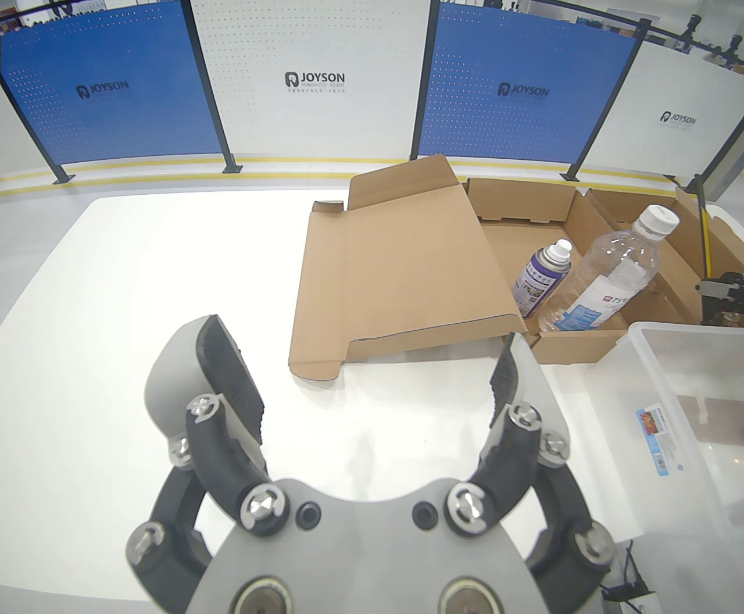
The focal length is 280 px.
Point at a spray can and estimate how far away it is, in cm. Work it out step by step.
Location: (543, 280)
Edge pixels: (527, 262), (556, 287)
Apparent size = sqrt((556 - 527)^2 + (287 - 262)^2) = 38 px
Real size ≈ 4.6 cm
Depth = focal length * real size / apparent size = 280 * 4.6 / 38 = 33.9 cm
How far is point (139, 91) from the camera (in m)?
1.729
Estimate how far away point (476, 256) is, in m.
0.366
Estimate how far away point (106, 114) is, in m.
1.818
